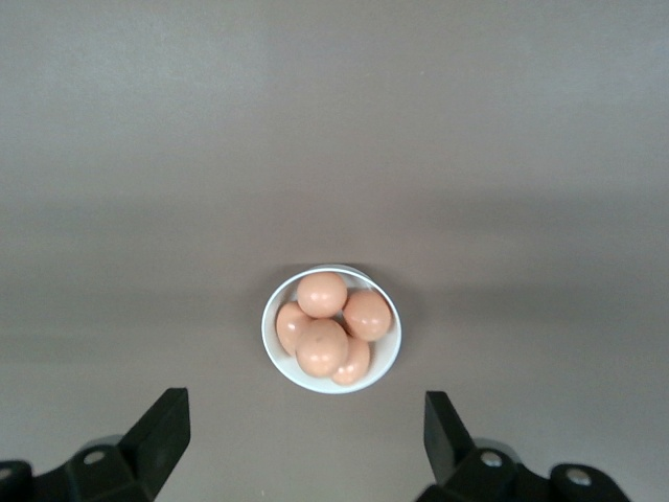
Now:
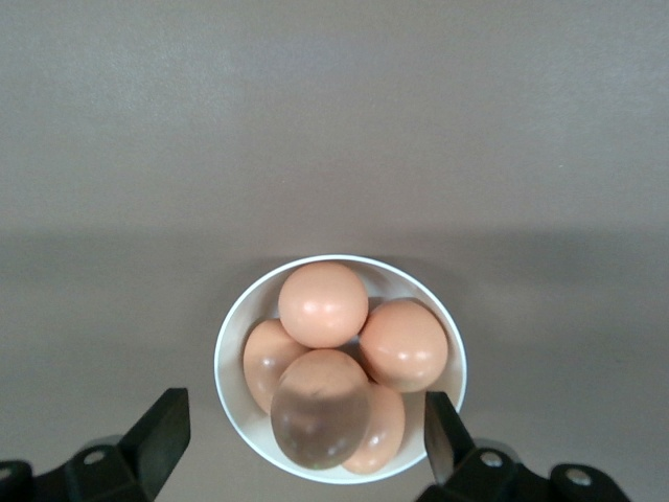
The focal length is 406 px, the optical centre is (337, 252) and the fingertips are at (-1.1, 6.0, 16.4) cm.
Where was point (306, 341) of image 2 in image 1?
[313, 314]
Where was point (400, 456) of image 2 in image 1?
[367, 376]
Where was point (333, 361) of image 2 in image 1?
[327, 326]
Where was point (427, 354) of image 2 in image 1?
[377, 320]
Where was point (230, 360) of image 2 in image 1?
[269, 326]
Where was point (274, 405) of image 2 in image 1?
[295, 350]
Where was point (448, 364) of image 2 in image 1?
[391, 325]
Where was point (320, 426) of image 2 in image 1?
[320, 360]
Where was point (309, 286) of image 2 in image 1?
[313, 284]
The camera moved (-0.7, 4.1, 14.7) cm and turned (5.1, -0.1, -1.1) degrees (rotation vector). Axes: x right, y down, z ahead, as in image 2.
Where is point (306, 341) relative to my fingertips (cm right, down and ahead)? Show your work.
Same point in image 1: (313, 314)
Lens distortion: small, but the parallax is too slight for a reliable depth
Depth by eye: about 18.4 cm
Right of the camera = (x - centre x) * depth / focal length = (306 - 337) * 18.4 / 406 = -1.4 cm
Down from the camera = (y - centre y) * depth / focal length = (341 - 252) * 18.4 / 406 = 4.0 cm
Offset = (right, down, depth) - fingertips = (-1.4, 4.0, 18.4) - (-1.1, 6.0, 16.4) = (-0.3, -2.0, 2.0) cm
Is that point where the fingertips would close? no
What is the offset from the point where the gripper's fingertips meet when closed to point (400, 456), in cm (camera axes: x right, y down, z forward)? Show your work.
Same point in image 1: (367, 376)
Lens distortion: small
Without the rotation = (367, 376) rotated by (-5.1, 0.1, 1.1) degrees = (366, 417)
Shift in y = 417 - 456 = -39 px
Pixels from centre = 417 - 252 = 165 px
Depth = (focal length * move down - pixels from centre * move ahead) / shift = (406 * 4.1 - 165 * 14.7) / (-39) = (1664.6 - 2425.5) / (-39) = -760.9 / (-39) = 19.5 cm
Right of the camera = (x - centre x) * depth / focal length = (400 - 337) * 19.5 / 406 = 3.0 cm
Down from the camera = (y - centre y) * depth / focal length = (456 - 252) * 19.5 / 406 = 9.8 cm
Offset = (right, down, depth) - fingertips = (3.0, 9.8, 19.5) - (-1.1, 6.0, 16.4) = (4.1, 3.8, 3.1) cm
Is that point where the fingertips would close? no
